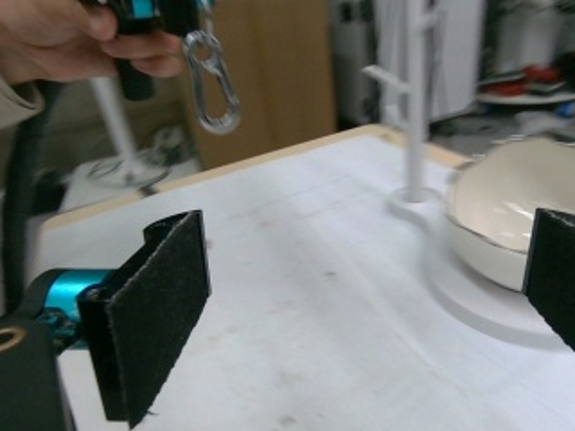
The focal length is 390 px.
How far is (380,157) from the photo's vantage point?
0.586 metres

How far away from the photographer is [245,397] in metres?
0.265

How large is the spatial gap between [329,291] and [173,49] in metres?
0.226

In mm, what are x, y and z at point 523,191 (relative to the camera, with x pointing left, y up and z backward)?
(-201, 21, -314)

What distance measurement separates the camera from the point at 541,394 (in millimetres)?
226

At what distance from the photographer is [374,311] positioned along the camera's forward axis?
312mm

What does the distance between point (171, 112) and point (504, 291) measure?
257.9cm

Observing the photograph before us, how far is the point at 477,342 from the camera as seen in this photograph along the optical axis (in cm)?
26.8

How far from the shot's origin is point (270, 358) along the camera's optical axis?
0.950 feet

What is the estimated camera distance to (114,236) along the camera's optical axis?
0.497 meters

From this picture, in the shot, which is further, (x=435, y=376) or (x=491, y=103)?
(x=491, y=103)

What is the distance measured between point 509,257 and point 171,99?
2.590m

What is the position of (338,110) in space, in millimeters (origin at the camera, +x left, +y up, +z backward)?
(-350, 712, -2621)

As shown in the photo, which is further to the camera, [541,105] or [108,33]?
[541,105]

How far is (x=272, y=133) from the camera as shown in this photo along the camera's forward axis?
209.7cm

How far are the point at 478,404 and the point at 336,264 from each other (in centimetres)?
17.5

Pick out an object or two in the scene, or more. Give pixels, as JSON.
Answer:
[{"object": "small silver metal carabiner clip", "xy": [212, 83]}]

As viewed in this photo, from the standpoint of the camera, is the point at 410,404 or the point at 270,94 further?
the point at 270,94
